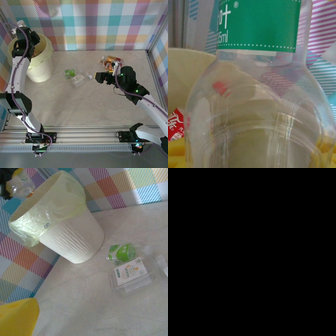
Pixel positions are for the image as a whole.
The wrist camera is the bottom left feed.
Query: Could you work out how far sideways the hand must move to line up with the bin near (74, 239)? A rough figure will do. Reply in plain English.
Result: 0.11 meters to the left.
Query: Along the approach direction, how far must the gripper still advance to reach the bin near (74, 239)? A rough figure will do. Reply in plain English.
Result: The bin near (74, 239) is 0.42 meters ahead.
